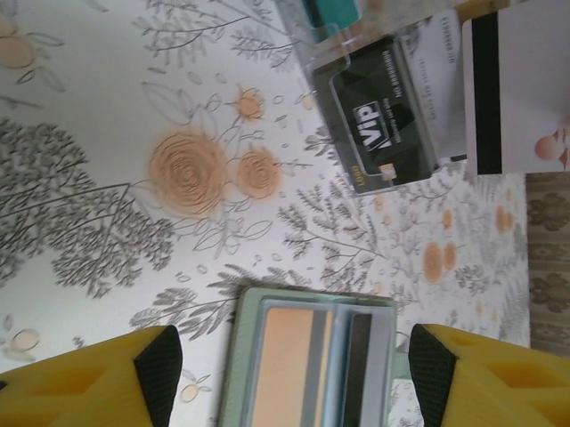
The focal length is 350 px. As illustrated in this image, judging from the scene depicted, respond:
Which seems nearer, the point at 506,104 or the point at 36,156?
the point at 36,156

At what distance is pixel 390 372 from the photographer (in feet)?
0.87

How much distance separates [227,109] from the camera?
0.18 m

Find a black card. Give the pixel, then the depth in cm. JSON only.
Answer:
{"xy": [382, 120], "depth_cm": 21.6}

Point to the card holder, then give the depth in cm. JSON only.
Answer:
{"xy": [244, 356], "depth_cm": 17.3}

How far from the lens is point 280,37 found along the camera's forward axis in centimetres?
21.1

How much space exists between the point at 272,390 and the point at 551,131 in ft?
0.68

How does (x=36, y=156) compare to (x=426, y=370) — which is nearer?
(x=426, y=370)

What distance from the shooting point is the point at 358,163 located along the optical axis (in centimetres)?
23.7

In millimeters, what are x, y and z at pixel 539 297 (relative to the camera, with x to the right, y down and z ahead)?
(447, 149, 610)

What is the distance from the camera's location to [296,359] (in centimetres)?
19.6

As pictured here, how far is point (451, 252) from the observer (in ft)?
1.21

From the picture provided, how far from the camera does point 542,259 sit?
24.04 inches

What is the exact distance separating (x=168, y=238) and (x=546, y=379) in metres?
0.14

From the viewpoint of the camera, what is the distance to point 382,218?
279 millimetres

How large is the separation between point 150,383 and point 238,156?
0.427 ft

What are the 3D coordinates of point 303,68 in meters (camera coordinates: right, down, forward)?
(0.010, -0.093, 0.223)

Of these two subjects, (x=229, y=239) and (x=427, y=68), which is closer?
(x=229, y=239)

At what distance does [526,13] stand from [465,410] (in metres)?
0.20
